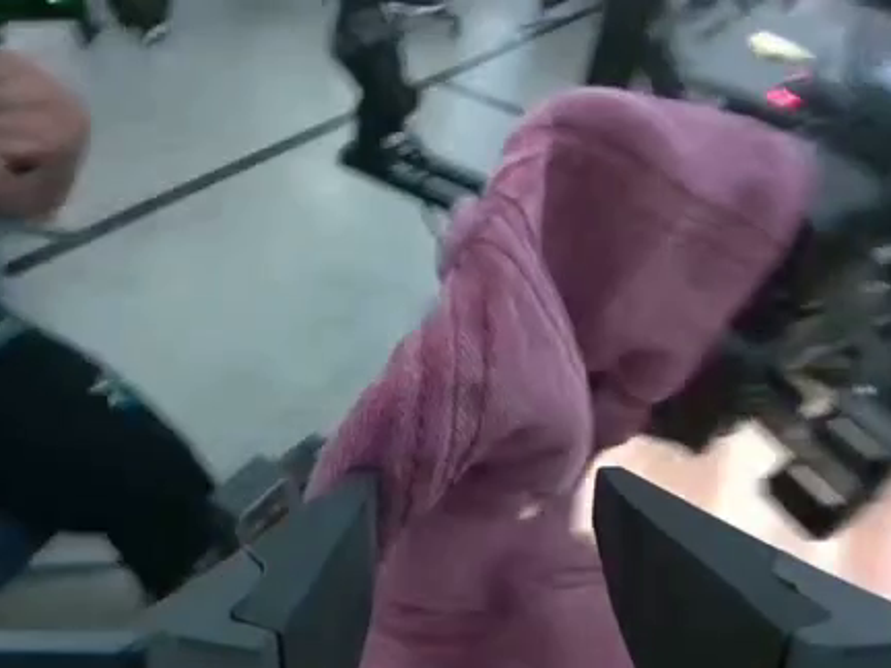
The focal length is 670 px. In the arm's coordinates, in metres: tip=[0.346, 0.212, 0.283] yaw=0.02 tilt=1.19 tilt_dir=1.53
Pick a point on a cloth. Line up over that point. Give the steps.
Cloth: pixel (514, 413)
Going straight down, the gripper lands at: (433, 635)
Offset right in the picture: about 0.006 m
Offset up in the picture: about 0.016 m
Picture right, in the arm's axes = (cos(yaw), sin(yaw)) = (cos(0.02), sin(0.02)) = (1.000, 0.020)
Picture up, in the arm's axes = (-sin(yaw), cos(yaw)) = (-0.020, 1.000)
Move = offset right * picture right + offset up * picture up = 0.006 * (1.000, 0.020) + 0.016 * (-0.020, 1.000) = (0.006, 0.016) m
New position = tip + move = (0.346, 0.212) + (0.006, 0.016) = (0.352, 0.228) m
Length of the move = sqrt(0.006^2 + 0.016^2) = 0.017 m
Lined up already (within 0.02 m)? 0.017 < 0.02, so yes
